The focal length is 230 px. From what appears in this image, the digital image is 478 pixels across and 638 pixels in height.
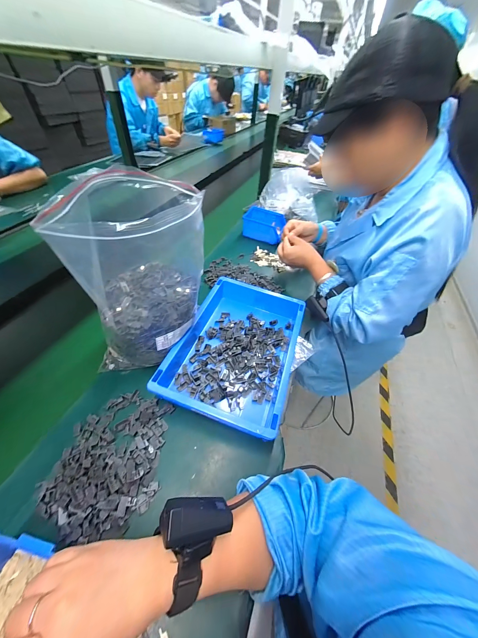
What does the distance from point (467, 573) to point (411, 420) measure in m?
1.315

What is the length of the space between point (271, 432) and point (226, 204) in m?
1.059

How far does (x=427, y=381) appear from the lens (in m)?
1.384

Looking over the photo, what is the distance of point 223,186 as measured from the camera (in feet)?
5.517

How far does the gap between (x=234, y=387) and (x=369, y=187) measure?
49.9cm

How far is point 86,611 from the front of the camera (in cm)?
18.2

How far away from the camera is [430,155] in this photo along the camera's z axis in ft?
1.381

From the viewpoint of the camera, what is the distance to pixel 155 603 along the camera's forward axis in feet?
0.674

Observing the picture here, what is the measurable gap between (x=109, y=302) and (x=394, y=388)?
5.005 ft

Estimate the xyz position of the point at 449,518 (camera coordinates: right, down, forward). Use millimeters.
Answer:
(833, 787, 920)

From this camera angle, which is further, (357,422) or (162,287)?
(357,422)

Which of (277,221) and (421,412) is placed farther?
(421,412)

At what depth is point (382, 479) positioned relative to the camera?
1011 millimetres

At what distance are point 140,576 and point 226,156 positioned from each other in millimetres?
2631

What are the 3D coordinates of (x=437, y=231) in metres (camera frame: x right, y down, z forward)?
(0.331, -0.145, 0.388)

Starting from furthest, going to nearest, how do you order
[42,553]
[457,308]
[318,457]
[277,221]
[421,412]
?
1. [457,308]
2. [421,412]
3. [318,457]
4. [277,221]
5. [42,553]

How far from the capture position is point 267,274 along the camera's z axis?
68.6 centimetres

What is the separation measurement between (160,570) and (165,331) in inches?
10.77

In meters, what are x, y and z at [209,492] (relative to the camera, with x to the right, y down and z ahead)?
(-0.042, 0.252, 0.338)

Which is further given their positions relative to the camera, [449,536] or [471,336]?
[471,336]

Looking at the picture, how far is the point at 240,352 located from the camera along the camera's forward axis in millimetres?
469

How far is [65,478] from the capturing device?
31.2 centimetres

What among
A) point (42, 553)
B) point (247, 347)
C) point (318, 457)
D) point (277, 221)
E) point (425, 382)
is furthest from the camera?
point (425, 382)
